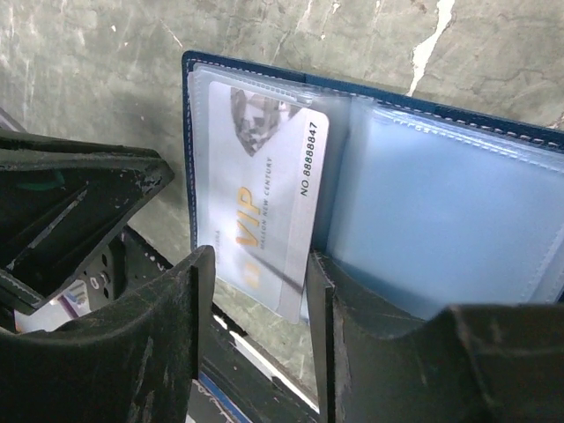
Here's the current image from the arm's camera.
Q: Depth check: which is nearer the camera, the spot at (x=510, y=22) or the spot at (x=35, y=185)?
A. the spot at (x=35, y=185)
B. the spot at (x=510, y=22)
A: B
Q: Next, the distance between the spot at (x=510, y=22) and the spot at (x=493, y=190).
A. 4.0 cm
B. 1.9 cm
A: A
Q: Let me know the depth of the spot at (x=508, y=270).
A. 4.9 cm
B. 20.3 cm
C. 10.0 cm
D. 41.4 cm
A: C
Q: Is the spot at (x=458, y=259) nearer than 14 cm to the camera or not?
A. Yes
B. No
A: A
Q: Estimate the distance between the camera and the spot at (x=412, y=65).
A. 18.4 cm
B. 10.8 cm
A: B
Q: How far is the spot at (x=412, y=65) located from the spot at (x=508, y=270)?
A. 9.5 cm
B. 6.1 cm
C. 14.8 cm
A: B
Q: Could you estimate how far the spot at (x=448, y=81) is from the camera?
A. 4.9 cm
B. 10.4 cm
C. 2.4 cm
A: B
